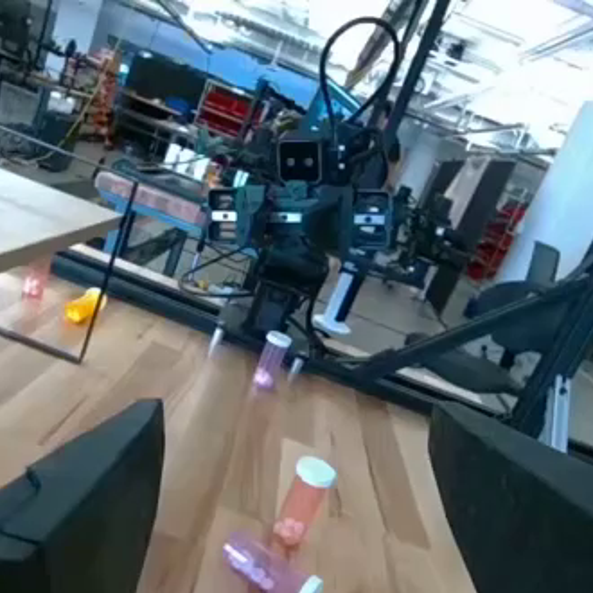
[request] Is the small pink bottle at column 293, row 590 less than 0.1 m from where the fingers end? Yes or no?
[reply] No.
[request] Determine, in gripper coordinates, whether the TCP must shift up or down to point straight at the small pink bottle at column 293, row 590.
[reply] Down.
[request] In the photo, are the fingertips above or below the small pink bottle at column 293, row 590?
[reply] Above.
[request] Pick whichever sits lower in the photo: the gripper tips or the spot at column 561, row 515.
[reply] The spot at column 561, row 515.
